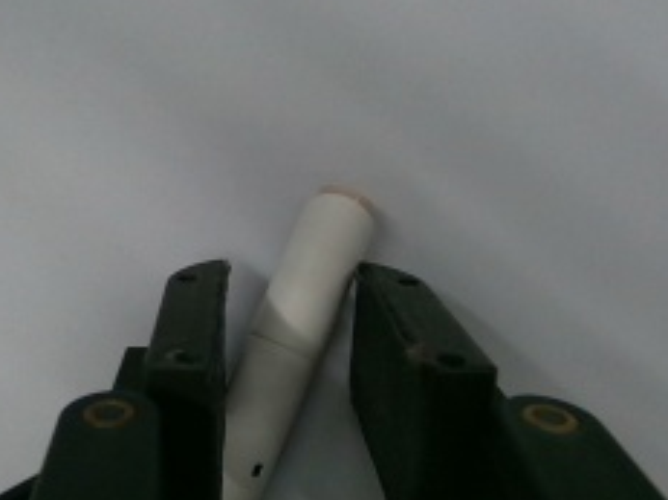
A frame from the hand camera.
- What is the distance between the camera and the point at (27, 255) (mm)?
- It's roughly 110 millimetres from the lens.
- Is the distance from the camera to the pen at (319, 238) greater than the distance to the point at (631, 322)?
- No.
- which one closer to camera, the point at (368, 408) or the point at (611, 85)?
- The point at (368, 408), by the look of it.
- I need to know if the point at (342, 174) is closer than 250 millimetres to the camera.
- Yes.
- Please give distance of the pen at (319, 238) from the point at (73, 200). [mm]
- Roughly 50 millimetres in a straight line.
- distance from camera to the point at (281, 105) (mm)?
- Approximately 119 millimetres.
